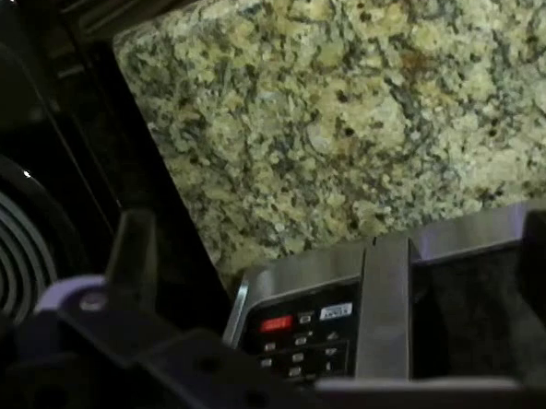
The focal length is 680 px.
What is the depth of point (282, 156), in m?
0.488
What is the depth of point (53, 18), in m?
0.455
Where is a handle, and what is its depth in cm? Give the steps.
Position in the image: (385, 309)
Edge pixels: (360, 305), (411, 305)
Size in pixels = 411 - 360 = 51 px
Actual size ≈ 2.6 cm
Distance from the camera = focal length * actual size / size in pixels = 680 * 2.6 / 51 = 34.7 cm
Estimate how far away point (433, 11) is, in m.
0.418
